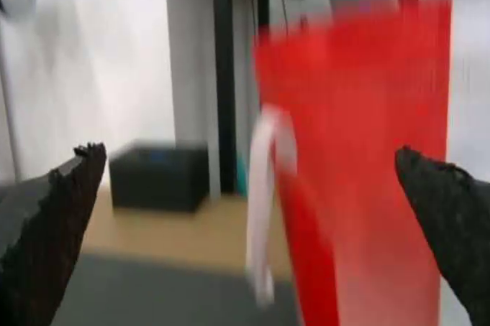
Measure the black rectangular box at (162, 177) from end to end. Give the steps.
Real size ≈ 22.5 cm
Edge pixels: (110, 174), (208, 180)
Size in the image = √((208 - 110)² + (180 - 174)²) = 98 px
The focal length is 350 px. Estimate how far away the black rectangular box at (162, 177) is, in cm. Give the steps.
Depth = focal length × real size / size in the image = 350 × 22.5 / 98 = 80.4 cm
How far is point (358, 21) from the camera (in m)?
0.17
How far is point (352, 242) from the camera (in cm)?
17.8
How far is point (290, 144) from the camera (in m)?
0.21
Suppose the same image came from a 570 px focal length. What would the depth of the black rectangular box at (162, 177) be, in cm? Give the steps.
Depth = focal length × real size / size in the image = 570 × 22.5 / 98 = 130.9 cm
